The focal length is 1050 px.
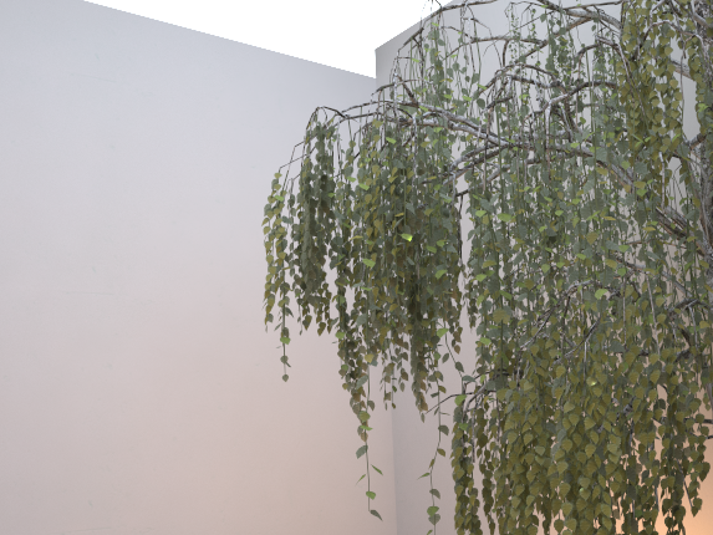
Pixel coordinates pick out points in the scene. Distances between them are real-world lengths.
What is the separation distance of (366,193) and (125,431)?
2.16m

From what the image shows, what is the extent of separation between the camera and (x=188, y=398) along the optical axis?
4.45 m

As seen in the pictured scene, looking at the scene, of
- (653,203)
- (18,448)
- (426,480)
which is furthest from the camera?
(426,480)

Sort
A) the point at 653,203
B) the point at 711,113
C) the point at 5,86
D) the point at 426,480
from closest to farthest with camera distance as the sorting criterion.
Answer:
the point at 653,203 → the point at 711,113 → the point at 5,86 → the point at 426,480

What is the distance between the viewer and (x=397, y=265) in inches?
92.7

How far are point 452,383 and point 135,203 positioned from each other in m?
1.48

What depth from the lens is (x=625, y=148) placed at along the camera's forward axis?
197 cm

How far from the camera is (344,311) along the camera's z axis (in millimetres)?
2695

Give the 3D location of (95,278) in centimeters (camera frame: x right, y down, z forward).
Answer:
(-96, 4, 437)

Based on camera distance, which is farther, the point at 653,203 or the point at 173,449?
the point at 173,449

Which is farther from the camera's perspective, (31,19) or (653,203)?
(31,19)

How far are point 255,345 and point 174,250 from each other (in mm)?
510

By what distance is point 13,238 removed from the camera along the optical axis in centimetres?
424

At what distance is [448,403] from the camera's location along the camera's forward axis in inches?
182

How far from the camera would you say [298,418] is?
469 centimetres

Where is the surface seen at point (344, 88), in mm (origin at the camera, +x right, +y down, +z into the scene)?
(-65, -860, 5238)

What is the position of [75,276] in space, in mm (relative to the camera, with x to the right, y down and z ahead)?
(-1016, 37, 4327)

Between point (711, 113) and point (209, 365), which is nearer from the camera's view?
point (711, 113)

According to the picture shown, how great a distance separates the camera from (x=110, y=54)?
182 inches

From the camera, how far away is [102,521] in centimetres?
416

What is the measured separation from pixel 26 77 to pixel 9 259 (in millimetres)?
716

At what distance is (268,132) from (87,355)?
1.28 metres

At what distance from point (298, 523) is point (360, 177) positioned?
225cm
